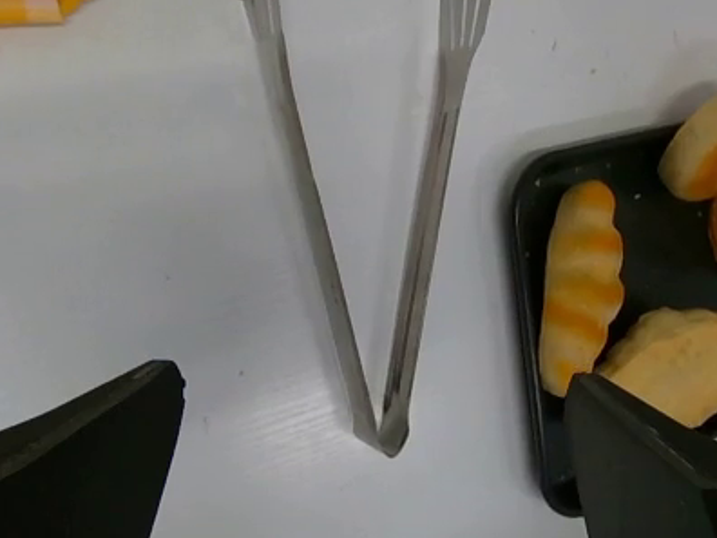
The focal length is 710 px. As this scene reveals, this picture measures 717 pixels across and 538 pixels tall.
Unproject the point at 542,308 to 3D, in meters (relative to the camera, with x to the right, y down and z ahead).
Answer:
(0.112, 0.024, 0.429)

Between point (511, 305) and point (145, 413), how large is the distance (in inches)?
13.01

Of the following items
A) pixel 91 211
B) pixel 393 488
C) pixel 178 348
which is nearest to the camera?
pixel 91 211

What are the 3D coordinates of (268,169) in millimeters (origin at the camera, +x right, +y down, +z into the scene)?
(-43, -48, 350)

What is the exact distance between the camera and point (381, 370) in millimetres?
392

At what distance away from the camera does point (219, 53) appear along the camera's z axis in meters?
0.33

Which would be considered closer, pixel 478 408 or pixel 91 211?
pixel 91 211

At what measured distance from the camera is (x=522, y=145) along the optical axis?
428 millimetres

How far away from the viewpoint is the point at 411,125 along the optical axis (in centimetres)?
38.7

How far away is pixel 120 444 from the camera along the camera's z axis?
4.79 inches

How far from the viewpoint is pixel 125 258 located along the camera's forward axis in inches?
12.63

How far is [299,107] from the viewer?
0.35 meters

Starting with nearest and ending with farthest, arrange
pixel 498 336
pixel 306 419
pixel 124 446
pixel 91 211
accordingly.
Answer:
pixel 124 446
pixel 91 211
pixel 306 419
pixel 498 336

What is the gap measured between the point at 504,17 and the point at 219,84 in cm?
17.7

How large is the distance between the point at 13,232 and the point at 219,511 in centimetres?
16.3

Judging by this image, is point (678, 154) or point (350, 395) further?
point (678, 154)

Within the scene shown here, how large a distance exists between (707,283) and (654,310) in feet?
0.30

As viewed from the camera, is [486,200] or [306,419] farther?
[486,200]

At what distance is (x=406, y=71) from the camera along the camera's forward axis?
15.05 inches

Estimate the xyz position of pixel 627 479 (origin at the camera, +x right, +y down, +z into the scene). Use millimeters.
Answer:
(42, 32, 106)

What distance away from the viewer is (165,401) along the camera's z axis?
145 mm

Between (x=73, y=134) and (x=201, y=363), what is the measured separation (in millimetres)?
116

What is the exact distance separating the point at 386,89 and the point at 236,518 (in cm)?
23.4
